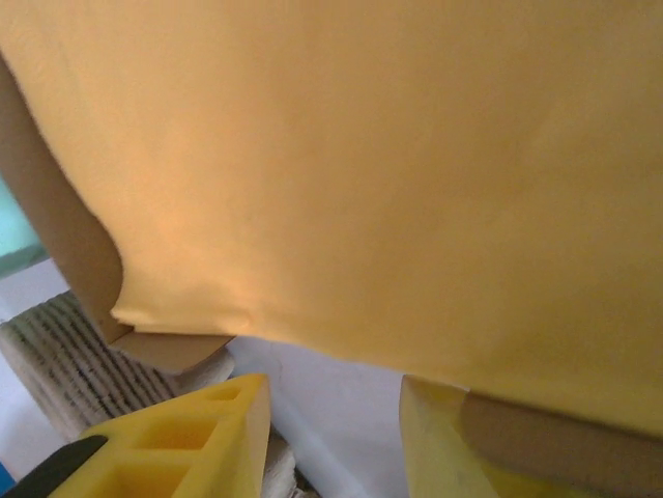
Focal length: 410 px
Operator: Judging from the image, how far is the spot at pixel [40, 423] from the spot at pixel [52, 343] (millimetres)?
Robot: 612 millimetres
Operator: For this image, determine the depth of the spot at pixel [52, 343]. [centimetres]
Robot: 16.2 centimetres
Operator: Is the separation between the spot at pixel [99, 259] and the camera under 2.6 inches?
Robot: no
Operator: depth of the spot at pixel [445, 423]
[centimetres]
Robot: 6.8 centimetres
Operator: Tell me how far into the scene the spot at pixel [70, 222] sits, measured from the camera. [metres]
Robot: 0.152 metres
